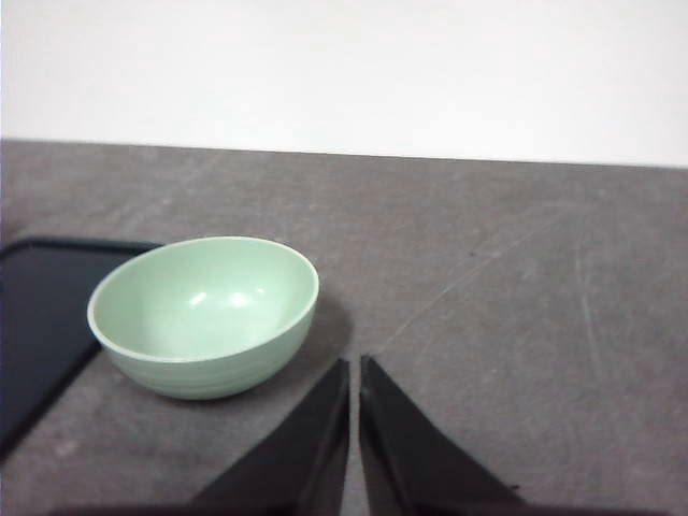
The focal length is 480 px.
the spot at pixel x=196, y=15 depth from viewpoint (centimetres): 64.9
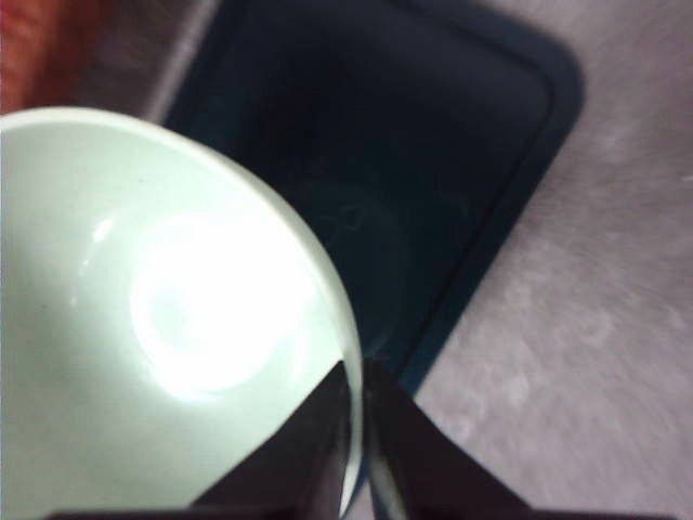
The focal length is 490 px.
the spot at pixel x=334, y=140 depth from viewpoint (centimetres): 21.4
